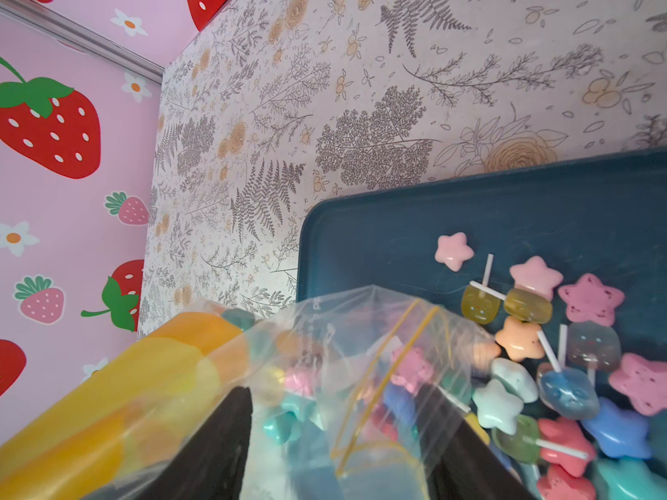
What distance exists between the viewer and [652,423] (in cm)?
12.8

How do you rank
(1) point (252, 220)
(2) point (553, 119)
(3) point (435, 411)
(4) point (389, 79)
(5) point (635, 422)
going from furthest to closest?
(1) point (252, 220) > (4) point (389, 79) > (2) point (553, 119) > (5) point (635, 422) > (3) point (435, 411)

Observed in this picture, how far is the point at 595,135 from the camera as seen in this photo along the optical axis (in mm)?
158

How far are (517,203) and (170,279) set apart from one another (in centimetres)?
57.0

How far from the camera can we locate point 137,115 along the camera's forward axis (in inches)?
26.93

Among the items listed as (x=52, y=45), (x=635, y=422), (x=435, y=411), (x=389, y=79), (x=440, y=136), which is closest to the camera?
(x=435, y=411)

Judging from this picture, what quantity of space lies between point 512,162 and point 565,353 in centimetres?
11.0

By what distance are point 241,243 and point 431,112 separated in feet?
0.923

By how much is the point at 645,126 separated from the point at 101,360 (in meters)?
0.916

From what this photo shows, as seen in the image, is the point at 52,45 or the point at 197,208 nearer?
the point at 197,208

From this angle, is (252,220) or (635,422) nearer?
(635,422)

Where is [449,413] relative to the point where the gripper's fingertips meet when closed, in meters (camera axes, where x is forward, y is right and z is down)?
(-0.017, 0.032, -0.006)

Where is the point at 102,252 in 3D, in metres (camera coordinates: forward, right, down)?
(0.643, -0.535, 0.005)

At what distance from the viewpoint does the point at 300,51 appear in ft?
1.098

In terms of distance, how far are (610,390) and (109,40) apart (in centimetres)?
93.9

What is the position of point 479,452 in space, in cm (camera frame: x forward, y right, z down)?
(6.7, 3.4, 4.4)

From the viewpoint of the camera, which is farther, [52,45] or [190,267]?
[52,45]

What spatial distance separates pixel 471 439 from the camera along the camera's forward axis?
0.071m

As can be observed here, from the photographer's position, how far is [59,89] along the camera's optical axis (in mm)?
579

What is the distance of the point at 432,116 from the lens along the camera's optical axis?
222 mm

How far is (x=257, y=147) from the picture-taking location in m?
0.379

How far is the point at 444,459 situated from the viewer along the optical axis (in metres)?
0.075

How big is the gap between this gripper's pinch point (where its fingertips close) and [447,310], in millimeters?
124

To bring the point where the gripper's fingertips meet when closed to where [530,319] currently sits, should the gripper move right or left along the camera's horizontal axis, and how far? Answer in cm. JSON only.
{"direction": "right", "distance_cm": 10.6}

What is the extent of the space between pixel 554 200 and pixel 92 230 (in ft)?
2.687

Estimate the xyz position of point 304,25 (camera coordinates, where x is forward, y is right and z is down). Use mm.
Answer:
(332, -35, -252)

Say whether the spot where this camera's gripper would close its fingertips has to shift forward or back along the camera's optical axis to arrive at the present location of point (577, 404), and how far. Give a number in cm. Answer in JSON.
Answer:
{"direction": "forward", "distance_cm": 3.6}
